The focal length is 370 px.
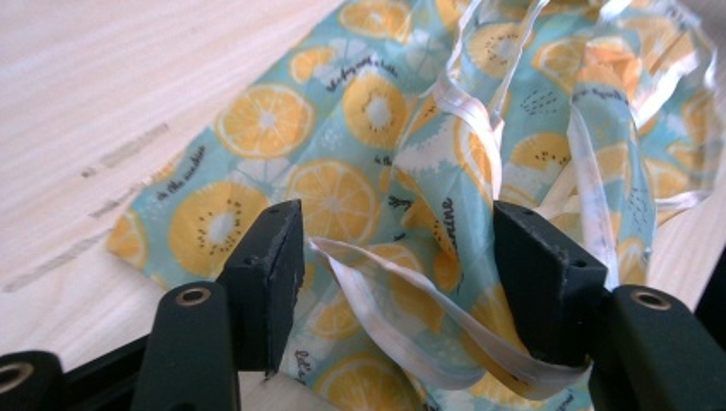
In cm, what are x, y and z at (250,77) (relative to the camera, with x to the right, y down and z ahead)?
(-7.2, -8.2, 23.8)

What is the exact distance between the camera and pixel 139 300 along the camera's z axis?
17.4 cm

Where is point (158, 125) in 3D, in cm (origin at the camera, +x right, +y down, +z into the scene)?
(-11.8, -4.6, 21.4)

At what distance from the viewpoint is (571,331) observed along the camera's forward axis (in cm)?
7.2

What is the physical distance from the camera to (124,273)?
0.583 ft

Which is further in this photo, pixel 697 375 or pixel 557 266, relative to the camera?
pixel 557 266

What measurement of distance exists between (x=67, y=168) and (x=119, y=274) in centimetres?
6.7

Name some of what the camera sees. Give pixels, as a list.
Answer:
- white strap [384,333]

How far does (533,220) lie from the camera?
8.8 centimetres

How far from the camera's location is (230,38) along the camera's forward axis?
249 mm

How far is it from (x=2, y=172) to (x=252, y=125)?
0.416 ft

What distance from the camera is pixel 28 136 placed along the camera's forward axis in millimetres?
198

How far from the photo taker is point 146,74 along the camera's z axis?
0.744 ft

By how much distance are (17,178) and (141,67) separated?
91 mm

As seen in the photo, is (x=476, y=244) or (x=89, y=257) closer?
(x=476, y=244)

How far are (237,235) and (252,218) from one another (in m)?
0.011

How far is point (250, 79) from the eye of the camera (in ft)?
0.780

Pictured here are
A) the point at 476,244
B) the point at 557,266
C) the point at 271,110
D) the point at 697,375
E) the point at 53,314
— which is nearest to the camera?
the point at 697,375
